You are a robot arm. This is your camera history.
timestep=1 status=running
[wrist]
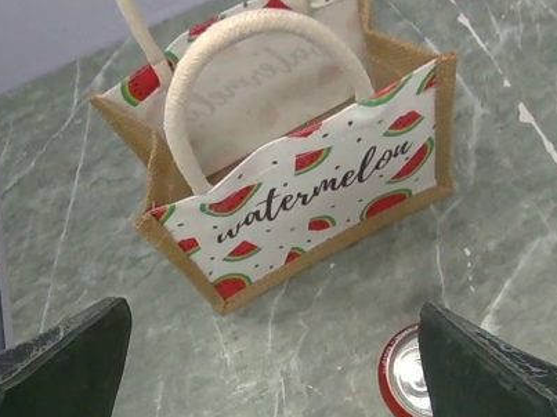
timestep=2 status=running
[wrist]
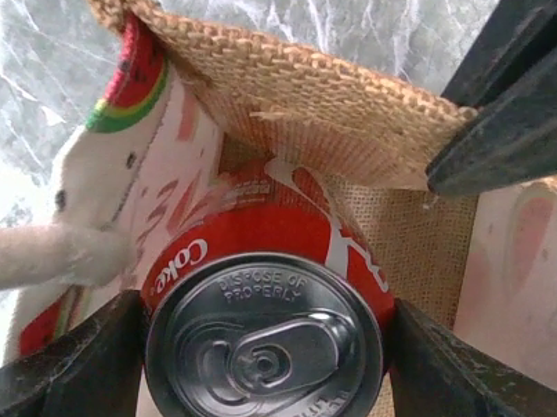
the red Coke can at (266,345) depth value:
118mm.
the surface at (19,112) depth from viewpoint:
247mm.
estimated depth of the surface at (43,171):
246mm.
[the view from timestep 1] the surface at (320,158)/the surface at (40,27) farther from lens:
The surface at (40,27).
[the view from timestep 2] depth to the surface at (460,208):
236mm.
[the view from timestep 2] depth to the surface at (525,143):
83mm.
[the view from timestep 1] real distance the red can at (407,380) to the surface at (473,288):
151mm.
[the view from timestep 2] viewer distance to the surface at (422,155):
113mm.
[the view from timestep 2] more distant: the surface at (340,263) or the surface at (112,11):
The surface at (340,263).
